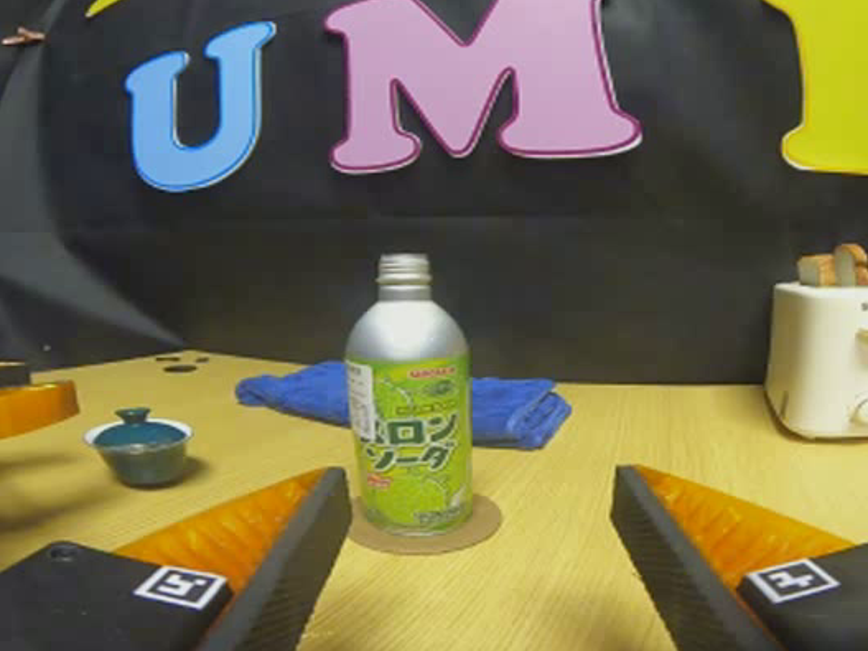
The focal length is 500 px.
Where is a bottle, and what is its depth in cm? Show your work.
Pixel: (410, 409)
Edge pixels: (347, 396), (466, 393)
Apparent size = √((466 − 347)² + (396 − 393)²) = 119 px
Actual size ≈ 5.8 cm
Distance = focal length × actual size ÷ apparent size = 500 × 5.8 ÷ 119 = 24.4 cm
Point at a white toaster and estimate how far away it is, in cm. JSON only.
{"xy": [849, 356], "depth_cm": 29.6}
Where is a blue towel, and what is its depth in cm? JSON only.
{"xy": [519, 414], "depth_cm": 38.8}
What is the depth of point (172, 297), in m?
0.705
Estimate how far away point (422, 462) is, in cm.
23.6
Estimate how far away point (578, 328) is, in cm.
53.6
